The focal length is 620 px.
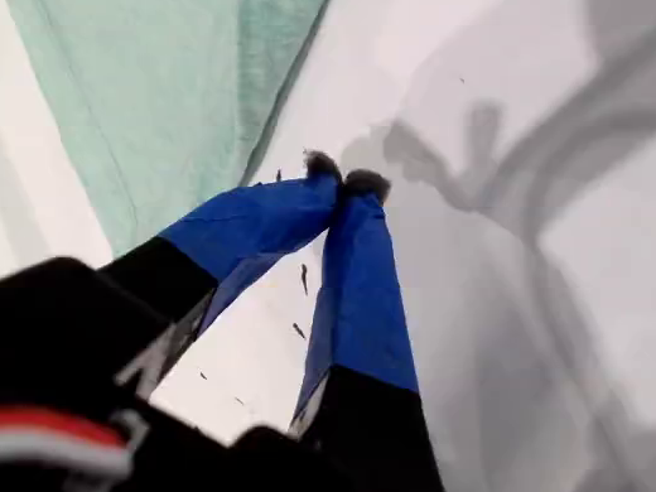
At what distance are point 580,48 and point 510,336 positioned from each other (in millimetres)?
79

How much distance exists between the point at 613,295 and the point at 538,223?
26 millimetres

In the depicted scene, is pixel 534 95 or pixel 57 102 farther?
pixel 57 102

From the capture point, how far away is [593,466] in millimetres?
171

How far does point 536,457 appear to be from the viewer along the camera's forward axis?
0.593 ft

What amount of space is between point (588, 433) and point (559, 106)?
0.09m

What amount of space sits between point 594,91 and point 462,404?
0.325 ft

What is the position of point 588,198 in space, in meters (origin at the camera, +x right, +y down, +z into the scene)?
(0.066, -0.012, 0.158)

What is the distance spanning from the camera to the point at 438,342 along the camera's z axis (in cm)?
19.4

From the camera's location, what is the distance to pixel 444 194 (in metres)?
0.18

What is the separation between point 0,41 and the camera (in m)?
0.33

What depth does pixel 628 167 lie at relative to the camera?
15.1cm

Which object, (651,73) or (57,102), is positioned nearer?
(651,73)

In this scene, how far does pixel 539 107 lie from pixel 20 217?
0.30 metres

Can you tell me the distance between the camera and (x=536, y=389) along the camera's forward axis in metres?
0.18

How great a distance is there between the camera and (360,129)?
19.5cm

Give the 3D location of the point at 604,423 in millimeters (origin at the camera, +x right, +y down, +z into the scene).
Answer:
(74, 48, 167)

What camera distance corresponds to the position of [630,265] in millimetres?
155

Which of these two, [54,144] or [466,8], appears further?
[54,144]

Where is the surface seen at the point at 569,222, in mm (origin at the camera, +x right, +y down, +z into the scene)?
(63, -6, 162)

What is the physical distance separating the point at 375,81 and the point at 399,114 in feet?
0.04
